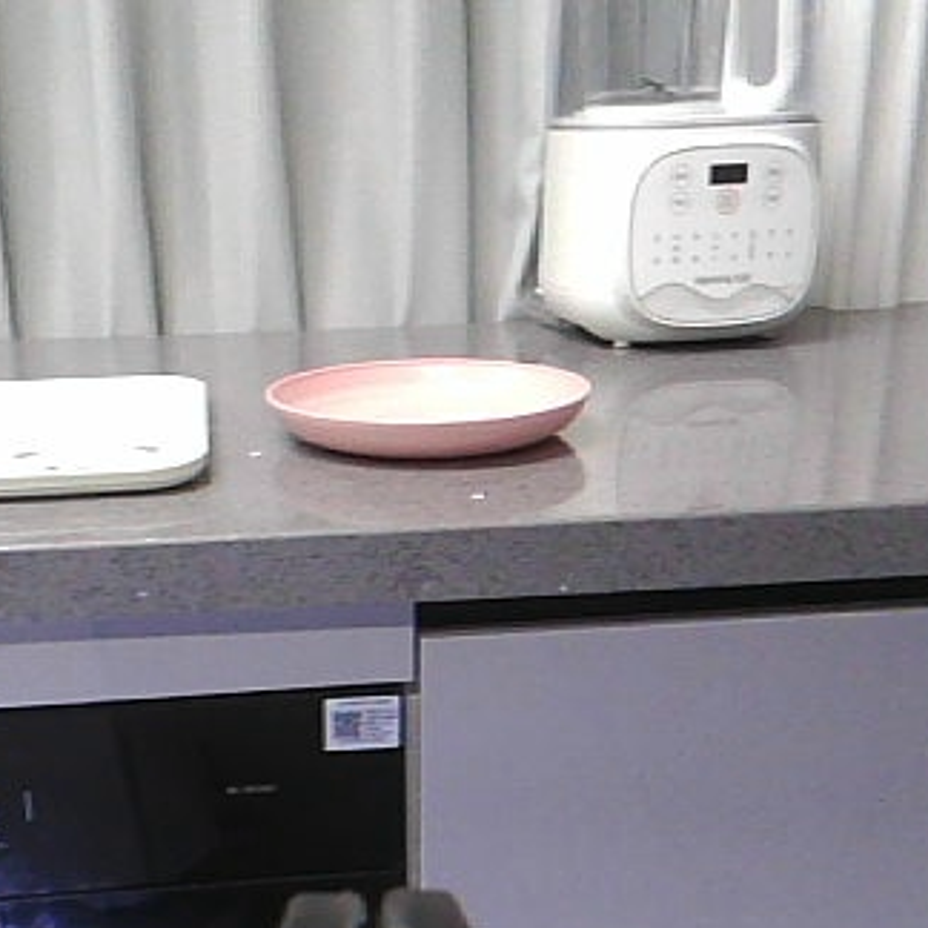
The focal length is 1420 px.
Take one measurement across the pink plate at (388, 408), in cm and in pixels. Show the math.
Physical size ≈ 17.7 cm
Opposite edges: (273, 408), (580, 408)
Size in pixels = 580 - 273 = 307 px
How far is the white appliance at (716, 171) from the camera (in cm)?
110.7
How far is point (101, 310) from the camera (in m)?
1.27
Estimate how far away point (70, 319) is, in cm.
127.6
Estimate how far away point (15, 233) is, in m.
1.24
